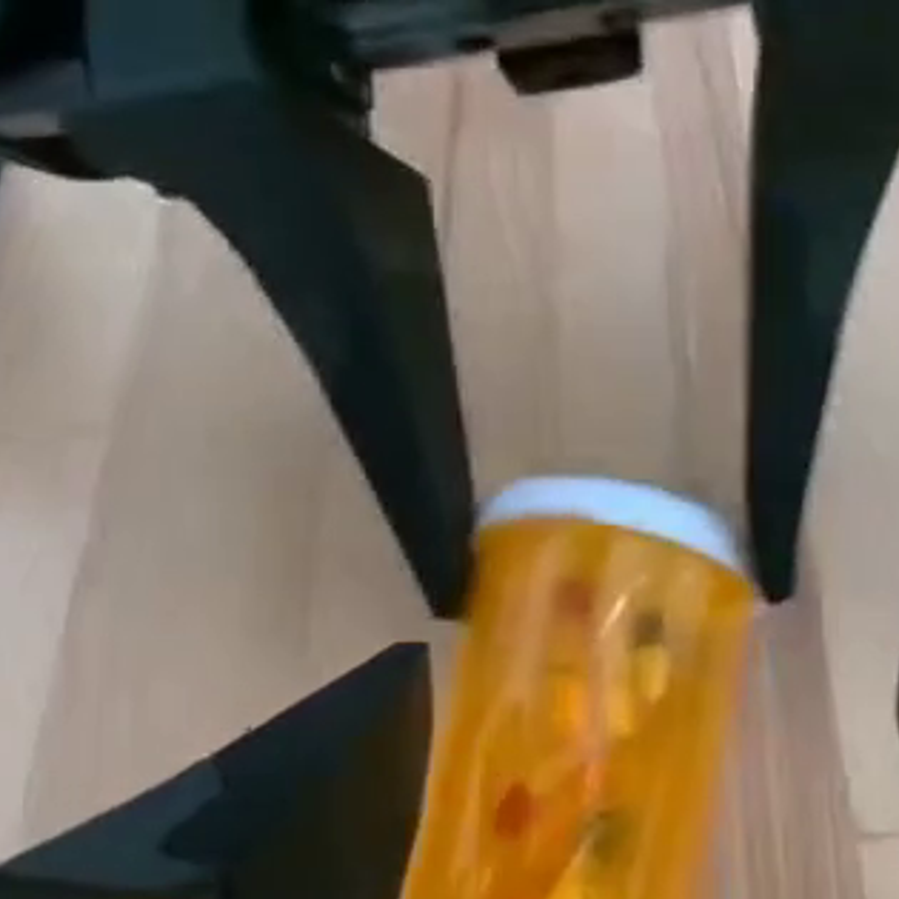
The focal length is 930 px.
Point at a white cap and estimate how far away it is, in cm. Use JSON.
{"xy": [600, 500], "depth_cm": 12.3}
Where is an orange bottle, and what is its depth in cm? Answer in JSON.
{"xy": [555, 874], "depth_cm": 10.9}
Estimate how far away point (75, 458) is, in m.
0.188
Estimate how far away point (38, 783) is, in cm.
15.7
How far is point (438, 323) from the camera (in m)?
0.146
